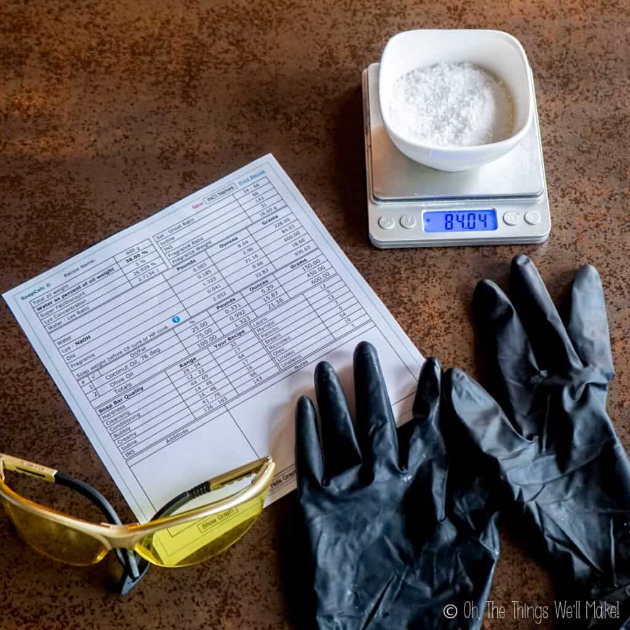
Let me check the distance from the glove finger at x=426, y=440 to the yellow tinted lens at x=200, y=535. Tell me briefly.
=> About 14.5cm apart.
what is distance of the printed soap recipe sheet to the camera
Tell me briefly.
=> 69.3cm, roughly.
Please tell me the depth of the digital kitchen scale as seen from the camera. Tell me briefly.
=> 70.8cm or so.
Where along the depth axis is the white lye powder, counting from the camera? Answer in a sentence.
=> It's 70.1cm away.
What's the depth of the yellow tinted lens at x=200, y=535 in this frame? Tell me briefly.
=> Roughly 63.9cm.
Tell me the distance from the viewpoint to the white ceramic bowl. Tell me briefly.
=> Roughly 71.1cm.
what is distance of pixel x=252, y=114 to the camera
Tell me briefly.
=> 75.8cm.
